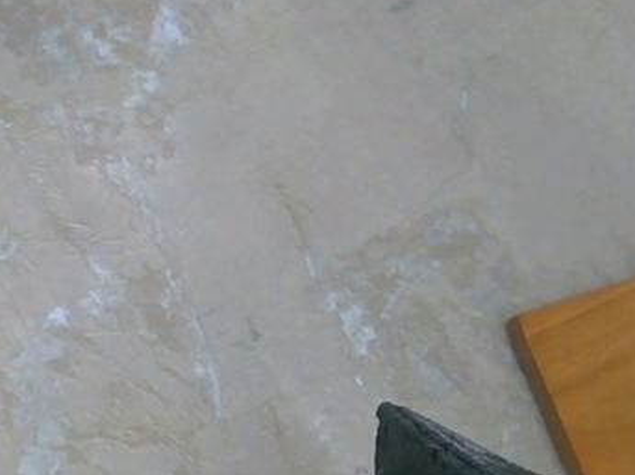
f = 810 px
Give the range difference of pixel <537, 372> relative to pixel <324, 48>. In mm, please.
approx. -56mm
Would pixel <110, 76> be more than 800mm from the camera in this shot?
no
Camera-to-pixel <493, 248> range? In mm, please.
approx. 357mm
